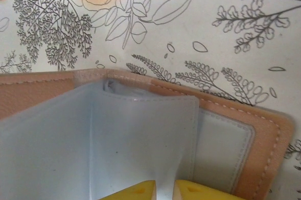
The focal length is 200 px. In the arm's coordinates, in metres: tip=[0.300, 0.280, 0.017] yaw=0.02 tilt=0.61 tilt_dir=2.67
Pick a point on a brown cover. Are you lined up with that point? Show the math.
Brown cover: at (266, 140)
Where the gripper would land, going straight down: (167, 190)
Error right in the picture ≈ 0.040 m
Error up in the picture ≈ 0.028 m
Picture right, in the arm's axes = (cos(yaw), sin(yaw)) = (cos(0.02), sin(0.02)) = (1.000, 0.020)
Picture up, in the arm's axes = (-sin(yaw), cos(yaw)) = (-0.020, 1.000)
Move = error right × picture right + error up × picture up = 0.040 × (1.000, 0.020) + 0.028 × (-0.020, 1.000) = (0.039, 0.029) m
Goal = tip + move = (0.300, 0.280) + (0.039, 0.029) = (0.339, 0.309) m
Distance to move = √(0.039² + 0.029²) = 0.049 m
Lined up (within 0.02 m)? 0.049 ≥ 0.02, so no
